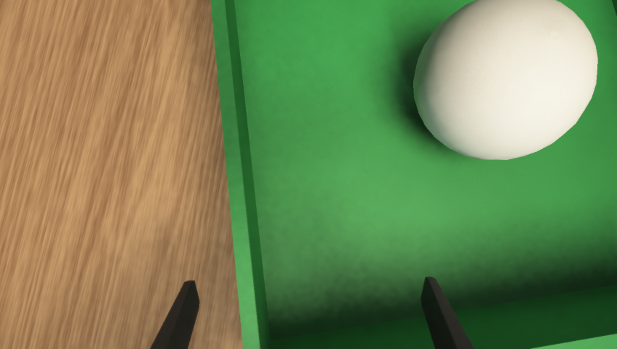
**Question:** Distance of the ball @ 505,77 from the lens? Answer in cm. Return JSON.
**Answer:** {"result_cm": 12}

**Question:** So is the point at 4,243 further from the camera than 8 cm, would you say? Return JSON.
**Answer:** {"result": true}

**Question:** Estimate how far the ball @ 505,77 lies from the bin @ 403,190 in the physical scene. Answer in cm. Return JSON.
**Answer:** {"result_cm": 7}

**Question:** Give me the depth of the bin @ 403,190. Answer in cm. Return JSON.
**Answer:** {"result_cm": 18}

